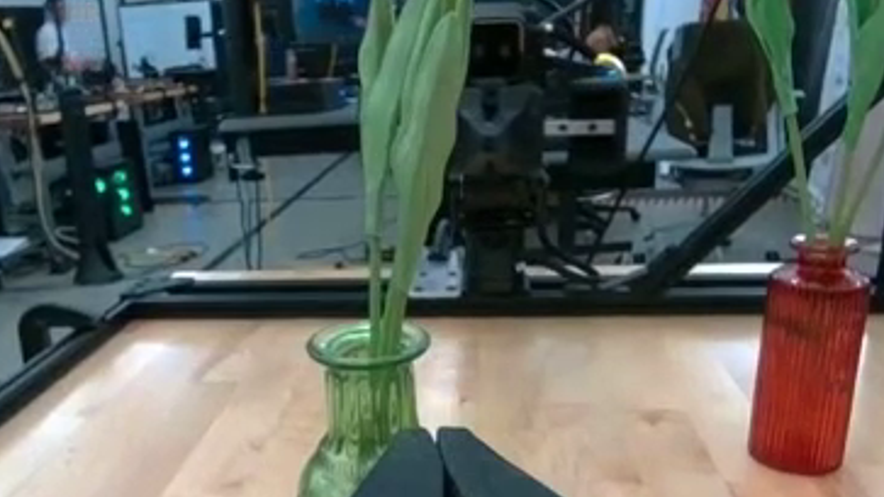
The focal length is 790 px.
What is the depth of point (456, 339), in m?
0.701
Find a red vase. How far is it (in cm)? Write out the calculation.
Location: (814, 308)
Edges: (794, 470), (825, 243)
Span in pixels = √((825 - 794)² + (470 - 243)²) = 229 px
Real span ≈ 13.2 cm
Distance = focal length × real span / span in pixels = 790 × 13.2 / 229 = 45.5 cm
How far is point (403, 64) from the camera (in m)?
0.290
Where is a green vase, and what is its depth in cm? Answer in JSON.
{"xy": [371, 393], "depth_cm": 31.3}
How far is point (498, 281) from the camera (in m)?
0.752
